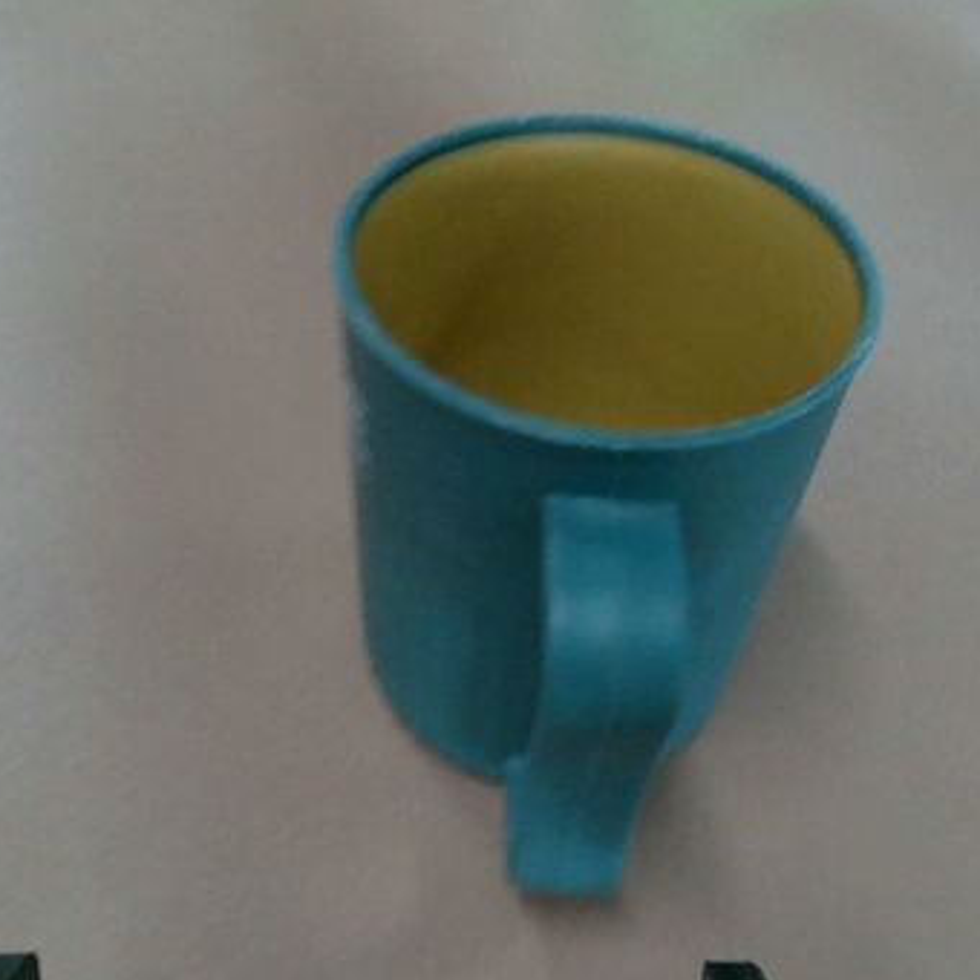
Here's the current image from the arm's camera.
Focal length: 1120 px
The real-world width of the handle located at (615, 566) is close to 18 millimetres.
The real-world distance between the handle located at (615, 566) and the cup located at (615, 321) is approximately 82 millimetres.
The cup located at (615, 321) is at a depth of 209 millimetres.
